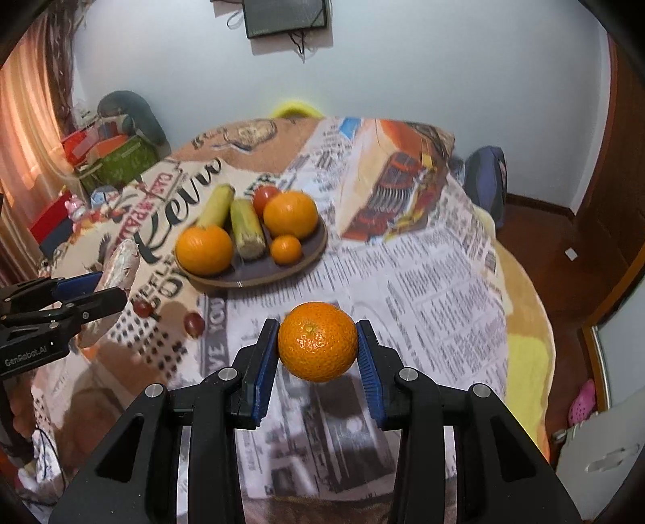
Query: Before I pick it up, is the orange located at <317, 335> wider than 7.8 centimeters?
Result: No
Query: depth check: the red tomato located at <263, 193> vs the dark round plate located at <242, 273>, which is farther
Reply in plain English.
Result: The red tomato, by depth.
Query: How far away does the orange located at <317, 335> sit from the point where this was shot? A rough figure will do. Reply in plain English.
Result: Estimated at 10 centimeters.
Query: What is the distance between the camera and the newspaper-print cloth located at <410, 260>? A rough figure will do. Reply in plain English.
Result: Its depth is about 27 centimeters.
